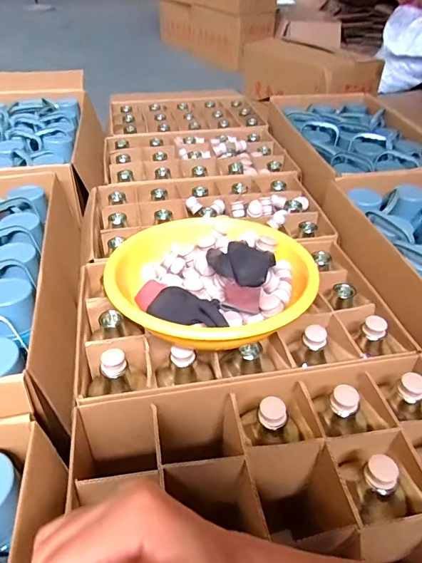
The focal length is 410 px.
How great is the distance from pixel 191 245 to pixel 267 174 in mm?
542

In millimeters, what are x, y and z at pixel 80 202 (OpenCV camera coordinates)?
(-376, -226, 1191)

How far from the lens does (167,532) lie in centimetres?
18.3

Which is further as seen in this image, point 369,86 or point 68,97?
point 369,86

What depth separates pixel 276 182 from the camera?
1.201 meters

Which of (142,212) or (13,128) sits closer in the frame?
(142,212)

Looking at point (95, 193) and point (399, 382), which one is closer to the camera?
point (399, 382)

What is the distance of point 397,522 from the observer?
512 mm

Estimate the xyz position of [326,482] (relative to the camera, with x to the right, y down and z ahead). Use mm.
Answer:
(163, 282, 582)

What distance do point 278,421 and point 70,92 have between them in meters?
1.469

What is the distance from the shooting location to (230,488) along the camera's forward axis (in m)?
0.579

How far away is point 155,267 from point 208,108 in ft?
3.684

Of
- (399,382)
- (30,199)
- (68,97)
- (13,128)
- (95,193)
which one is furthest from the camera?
(68,97)

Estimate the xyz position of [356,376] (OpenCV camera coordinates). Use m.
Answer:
(0.249, 0.164, 0.713)

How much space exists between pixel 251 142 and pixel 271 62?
0.961 meters

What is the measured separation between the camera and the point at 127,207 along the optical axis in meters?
1.081

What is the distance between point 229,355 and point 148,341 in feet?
0.491

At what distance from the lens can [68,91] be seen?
157.0 cm

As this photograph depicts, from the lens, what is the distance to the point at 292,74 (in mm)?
2059

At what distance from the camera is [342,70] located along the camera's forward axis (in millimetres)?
1906

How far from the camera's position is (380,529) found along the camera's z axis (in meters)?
0.504

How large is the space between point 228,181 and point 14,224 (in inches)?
23.32

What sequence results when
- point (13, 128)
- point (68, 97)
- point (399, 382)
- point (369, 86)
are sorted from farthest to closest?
point (369, 86) → point (68, 97) → point (13, 128) → point (399, 382)
